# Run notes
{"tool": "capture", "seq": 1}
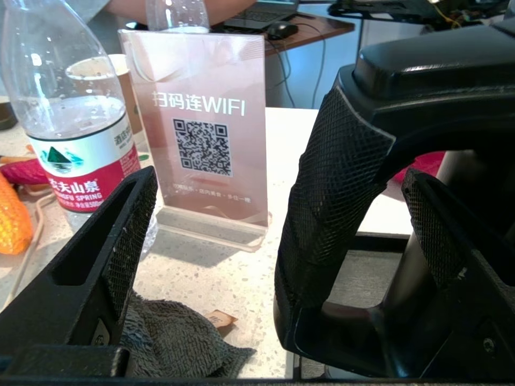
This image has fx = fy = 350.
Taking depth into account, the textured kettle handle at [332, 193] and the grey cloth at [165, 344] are 14.7 cm apart.
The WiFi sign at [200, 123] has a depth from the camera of 25.6 cm.
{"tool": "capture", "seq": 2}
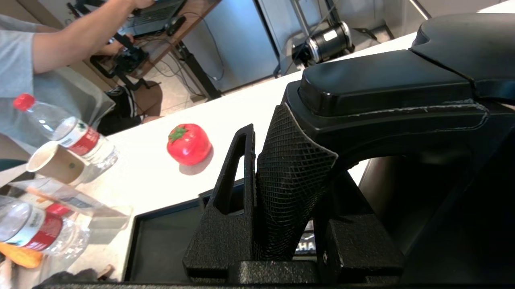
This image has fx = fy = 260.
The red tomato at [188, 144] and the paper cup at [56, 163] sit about 33.5 cm from each other.
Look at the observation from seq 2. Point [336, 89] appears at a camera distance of 7.3 cm.
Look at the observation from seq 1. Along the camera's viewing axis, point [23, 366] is 5.5 cm out.
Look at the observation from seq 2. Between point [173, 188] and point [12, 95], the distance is 64.6 cm.
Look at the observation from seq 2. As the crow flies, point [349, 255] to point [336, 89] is 4.7 cm.
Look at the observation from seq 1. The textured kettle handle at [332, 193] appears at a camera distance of 9.7 cm.
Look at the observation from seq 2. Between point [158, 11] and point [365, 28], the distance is 113.3 cm.
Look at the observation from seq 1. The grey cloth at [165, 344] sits 19.2 cm from the camera.
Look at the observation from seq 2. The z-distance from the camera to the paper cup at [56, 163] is 55.7 cm.
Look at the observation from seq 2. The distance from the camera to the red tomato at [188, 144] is 45.3 cm.
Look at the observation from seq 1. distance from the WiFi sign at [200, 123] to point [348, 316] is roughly 16.8 cm
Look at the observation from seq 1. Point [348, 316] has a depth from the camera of 15.4 cm.
